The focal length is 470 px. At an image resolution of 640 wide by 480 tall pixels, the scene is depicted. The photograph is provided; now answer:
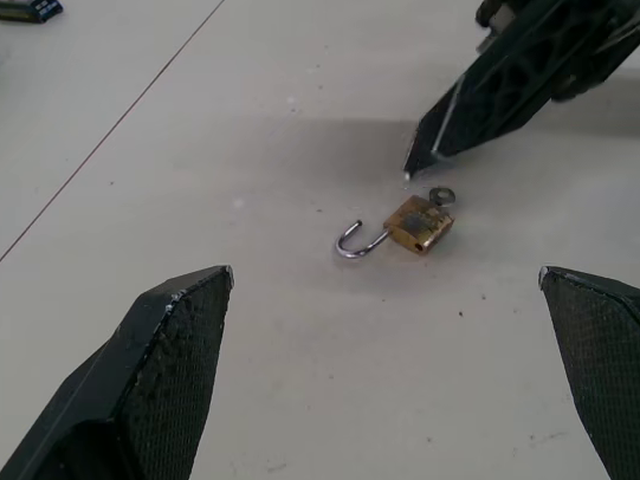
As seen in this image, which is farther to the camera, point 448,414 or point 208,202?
point 208,202

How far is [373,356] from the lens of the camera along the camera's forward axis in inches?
6.80

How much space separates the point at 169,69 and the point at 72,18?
5.22 inches

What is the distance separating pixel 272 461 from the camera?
5.81 inches

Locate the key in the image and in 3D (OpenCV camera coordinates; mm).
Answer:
(440, 195), at (58, -21, 221)

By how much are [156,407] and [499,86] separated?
16.2 centimetres

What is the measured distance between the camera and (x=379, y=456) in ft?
0.49

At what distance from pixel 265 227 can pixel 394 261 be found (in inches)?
2.47

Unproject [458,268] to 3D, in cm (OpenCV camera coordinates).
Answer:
(5.8, 1.2, 19.5)

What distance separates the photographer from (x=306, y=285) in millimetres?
197

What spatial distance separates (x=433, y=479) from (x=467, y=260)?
90 millimetres

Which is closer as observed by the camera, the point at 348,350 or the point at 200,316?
the point at 200,316

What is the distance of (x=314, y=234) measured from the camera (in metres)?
0.21

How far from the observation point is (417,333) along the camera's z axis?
177 millimetres

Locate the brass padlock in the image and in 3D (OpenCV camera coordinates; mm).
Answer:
(419,224), at (45, -7, 208)

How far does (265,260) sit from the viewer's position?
0.21 meters

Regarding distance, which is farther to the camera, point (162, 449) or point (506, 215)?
point (506, 215)

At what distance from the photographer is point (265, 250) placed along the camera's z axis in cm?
21.2

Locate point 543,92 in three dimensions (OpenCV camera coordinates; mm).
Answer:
(85, -56, 173)
